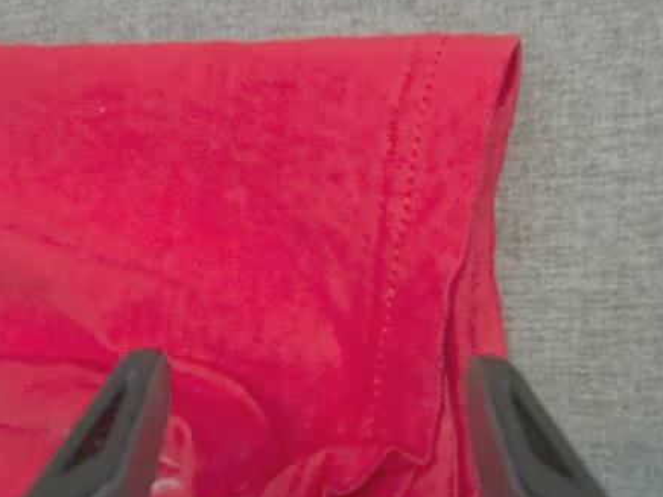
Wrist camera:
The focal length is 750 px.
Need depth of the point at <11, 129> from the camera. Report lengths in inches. 6.8 in
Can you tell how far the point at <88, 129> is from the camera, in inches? 6.6 in
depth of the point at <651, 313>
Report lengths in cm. 13.7 cm
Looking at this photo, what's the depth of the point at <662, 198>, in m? 0.139 m
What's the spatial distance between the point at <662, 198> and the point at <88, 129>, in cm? 11.9 cm
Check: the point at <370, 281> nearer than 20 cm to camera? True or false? true
